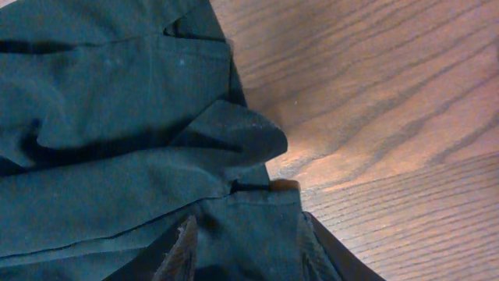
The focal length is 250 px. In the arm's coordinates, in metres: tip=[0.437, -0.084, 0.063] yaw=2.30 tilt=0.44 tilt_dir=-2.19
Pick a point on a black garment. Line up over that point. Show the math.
Black garment: pixel (137, 147)
Spot straight below the gripper: (258, 193)
Gap right in the image ≈ -0.084 m
Gap up in the image ≈ 0.028 m
Image right, in the arm's axes = (cos(yaw), sin(yaw)) = (cos(2.30), sin(2.30)) = (-0.666, 0.746)
Image up, in the arm's axes = (-sin(yaw), cos(yaw)) = (-0.746, -0.666)
Move = gap right × image right + gap up × image up = -0.084 × (-0.666, 0.746) + 0.028 × (-0.746, -0.666) = (0.035, -0.081) m
Goal = tip + move = (0.437, -0.084) + (0.035, -0.081) = (0.472, -0.165) m
Length of the move = √(0.035² + (-0.081)²) = 0.088 m
Lined up to begin with (within 0.02 m)? 0.088 ≥ 0.02, so no
